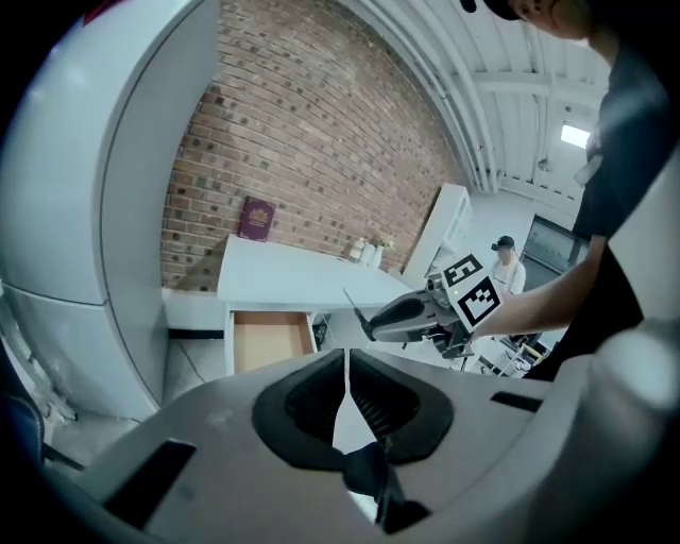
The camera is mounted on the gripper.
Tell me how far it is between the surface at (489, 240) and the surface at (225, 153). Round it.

3.22 m

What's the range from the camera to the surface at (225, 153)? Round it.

0.57 m

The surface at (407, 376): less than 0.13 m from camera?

yes

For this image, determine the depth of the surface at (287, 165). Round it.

0.76 m

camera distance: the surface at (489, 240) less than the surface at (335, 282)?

no

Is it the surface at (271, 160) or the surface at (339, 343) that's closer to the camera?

the surface at (271, 160)

